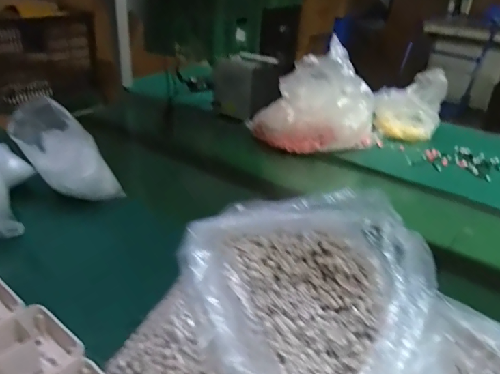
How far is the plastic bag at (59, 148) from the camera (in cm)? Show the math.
Edges: (26, 102), (103, 200)
True size ≈ 19.7 cm
Size in pixels = √((103 − 26)² + (200 − 102)²) = 125 px
Focal length ≈ 440 px
Distance = focal length × true size ÷ size in pixels = 440 × 19.7 ÷ 125 = 69.3 cm
